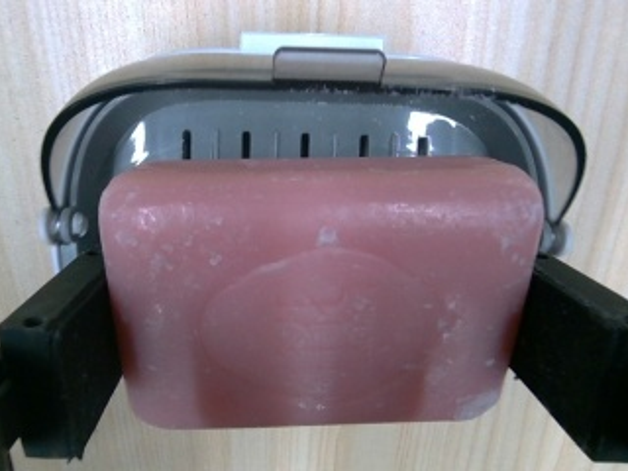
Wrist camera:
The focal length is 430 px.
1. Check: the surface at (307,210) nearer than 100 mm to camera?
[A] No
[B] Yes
[B] Yes
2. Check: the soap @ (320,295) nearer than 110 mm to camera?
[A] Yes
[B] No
[A] Yes
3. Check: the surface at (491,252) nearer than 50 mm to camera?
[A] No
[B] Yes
[A] No
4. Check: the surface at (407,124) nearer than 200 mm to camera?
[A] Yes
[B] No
[A] Yes
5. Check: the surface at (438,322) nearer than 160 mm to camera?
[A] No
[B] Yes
[B] Yes
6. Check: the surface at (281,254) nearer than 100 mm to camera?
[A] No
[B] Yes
[B] Yes
